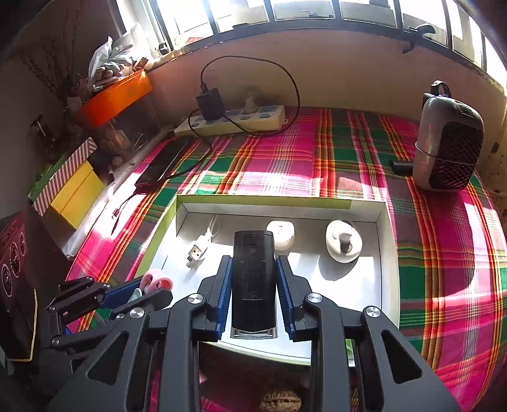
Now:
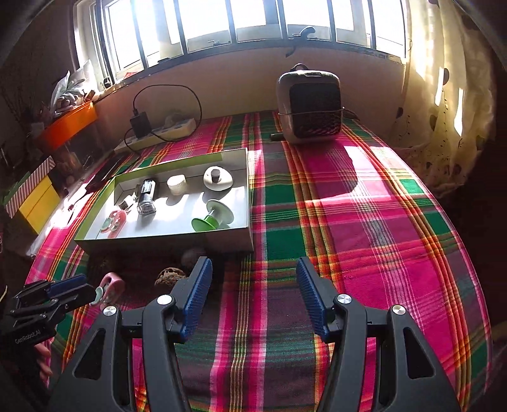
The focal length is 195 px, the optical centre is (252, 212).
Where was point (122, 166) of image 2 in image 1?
[186, 159]
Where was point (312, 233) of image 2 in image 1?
[429, 347]
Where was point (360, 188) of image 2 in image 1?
[474, 282]
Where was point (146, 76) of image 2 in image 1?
[217, 43]
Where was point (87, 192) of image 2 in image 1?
[137, 191]
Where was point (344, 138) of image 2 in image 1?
[464, 191]
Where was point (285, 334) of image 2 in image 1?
out of view
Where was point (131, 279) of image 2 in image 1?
[214, 372]
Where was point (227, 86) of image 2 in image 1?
[328, 71]
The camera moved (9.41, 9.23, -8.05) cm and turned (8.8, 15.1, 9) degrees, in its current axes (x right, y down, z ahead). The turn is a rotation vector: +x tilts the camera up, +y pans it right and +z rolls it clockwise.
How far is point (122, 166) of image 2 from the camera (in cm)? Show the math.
Match in image 1: (186, 159)
Lens distortion: too large to triangulate
Depth by eye ≈ 39.8 cm
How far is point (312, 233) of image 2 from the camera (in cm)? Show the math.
Match in image 1: (429, 347)
Lens distortion: too large to triangulate
Depth by eye ≈ 19.0 cm
